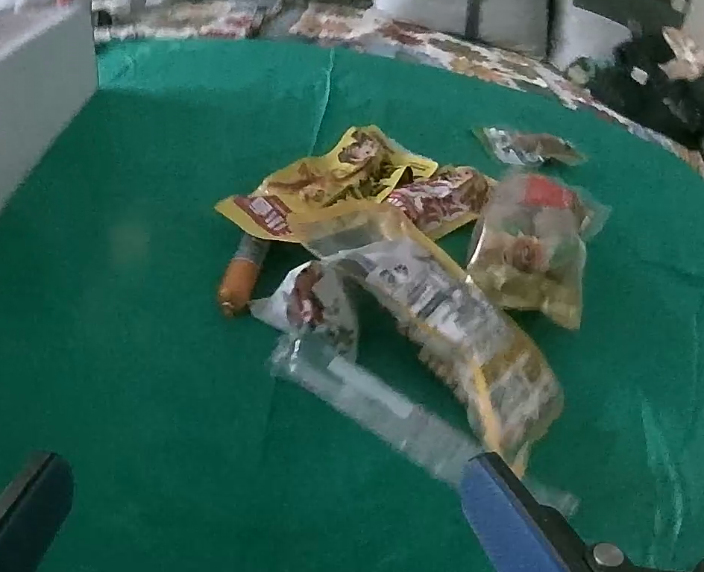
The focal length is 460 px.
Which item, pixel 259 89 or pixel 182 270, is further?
pixel 259 89

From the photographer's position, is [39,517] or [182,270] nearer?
[39,517]

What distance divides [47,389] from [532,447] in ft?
0.748

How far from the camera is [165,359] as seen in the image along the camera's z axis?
0.195m

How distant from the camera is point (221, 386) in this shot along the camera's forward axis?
0.192 m

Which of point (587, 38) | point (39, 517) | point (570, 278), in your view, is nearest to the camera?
point (39, 517)

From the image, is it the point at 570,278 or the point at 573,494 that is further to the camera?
the point at 570,278

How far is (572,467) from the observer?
7.76 inches

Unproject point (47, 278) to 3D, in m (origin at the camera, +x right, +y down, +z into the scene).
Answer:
(-0.167, -0.007, 0.214)

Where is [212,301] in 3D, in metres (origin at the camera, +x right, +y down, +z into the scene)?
(-0.070, 0.008, 0.226)

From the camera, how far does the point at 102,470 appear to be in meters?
0.151

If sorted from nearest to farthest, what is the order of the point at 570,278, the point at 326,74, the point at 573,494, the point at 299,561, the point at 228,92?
the point at 299,561, the point at 573,494, the point at 570,278, the point at 228,92, the point at 326,74

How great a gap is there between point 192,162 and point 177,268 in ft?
0.383

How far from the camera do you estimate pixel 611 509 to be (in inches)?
7.19

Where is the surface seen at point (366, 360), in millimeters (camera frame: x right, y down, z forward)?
(7, 35, 218)

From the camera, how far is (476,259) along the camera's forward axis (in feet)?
0.800

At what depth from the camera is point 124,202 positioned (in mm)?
271

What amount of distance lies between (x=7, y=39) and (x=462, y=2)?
3.989 ft

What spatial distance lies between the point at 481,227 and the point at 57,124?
343 millimetres

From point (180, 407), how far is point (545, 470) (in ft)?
0.562

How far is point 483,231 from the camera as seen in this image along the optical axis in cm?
25.0

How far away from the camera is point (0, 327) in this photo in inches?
7.24

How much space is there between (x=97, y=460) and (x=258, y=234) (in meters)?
0.140
